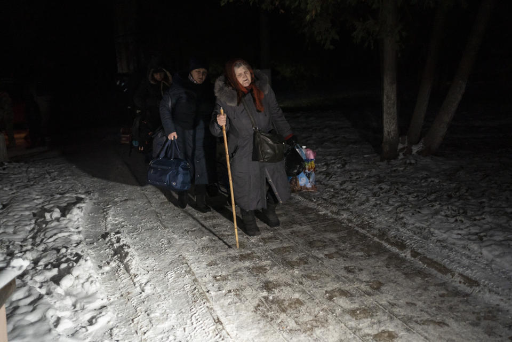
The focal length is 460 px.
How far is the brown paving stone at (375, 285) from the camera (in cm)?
423.0
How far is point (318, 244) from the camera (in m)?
5.199
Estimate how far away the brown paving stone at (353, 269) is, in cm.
454.3
